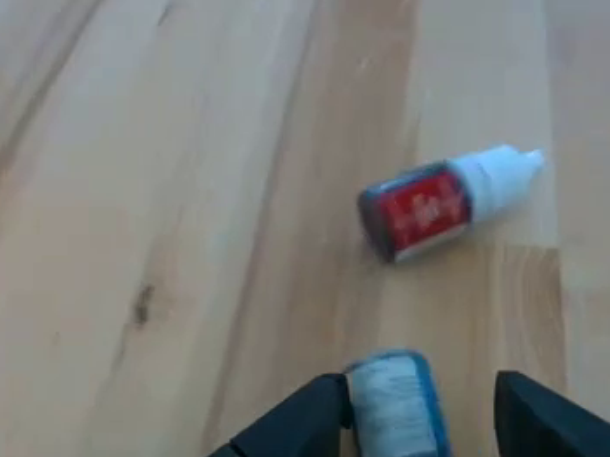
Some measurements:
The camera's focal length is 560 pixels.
[request] In photo terms, if a rope tied to the small dropper bottle seen at <398, 440> is pulled leftwards, does the small dropper bottle seen at <398, 440> move toward the centre or away from the centre?
[reply] toward the centre
[request] Should a rope on the small dropper bottle seen at <398, 440> be pulled rightwards to centre it in the frame?
[reply] no
[request] Rotating the picture 90 degrees counterclockwise, which would sit farther right, the red bottle seen at <440, 200> or the small dropper bottle seen at <398, 440>?
[reply] the small dropper bottle
